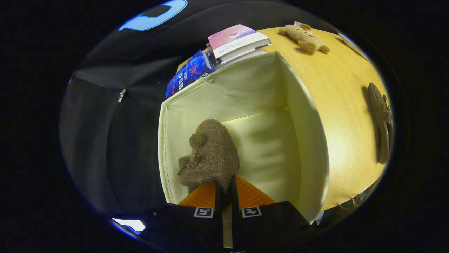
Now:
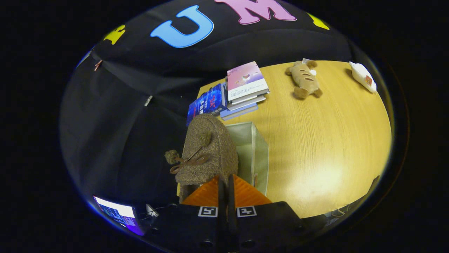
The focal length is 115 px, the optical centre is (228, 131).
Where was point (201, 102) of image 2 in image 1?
[180, 75]
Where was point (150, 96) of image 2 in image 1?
[123, 90]
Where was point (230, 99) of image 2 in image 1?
[217, 56]
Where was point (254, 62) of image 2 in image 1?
[239, 25]
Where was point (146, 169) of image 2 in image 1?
[136, 175]
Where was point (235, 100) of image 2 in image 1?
[225, 57]
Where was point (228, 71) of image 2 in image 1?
[209, 37]
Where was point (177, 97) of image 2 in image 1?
[153, 84]
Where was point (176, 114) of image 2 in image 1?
[155, 104]
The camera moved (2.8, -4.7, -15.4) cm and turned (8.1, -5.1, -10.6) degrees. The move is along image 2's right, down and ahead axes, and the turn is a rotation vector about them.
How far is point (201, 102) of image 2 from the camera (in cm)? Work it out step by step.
Match in image 1: (180, 75)
Lens distortion: too large to triangulate
Depth by eye ≈ 58.7 cm
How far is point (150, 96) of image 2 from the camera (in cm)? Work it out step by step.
Match in image 1: (123, 90)
Lens distortion: too large to triangulate
Depth by eye ≈ 81.2 cm
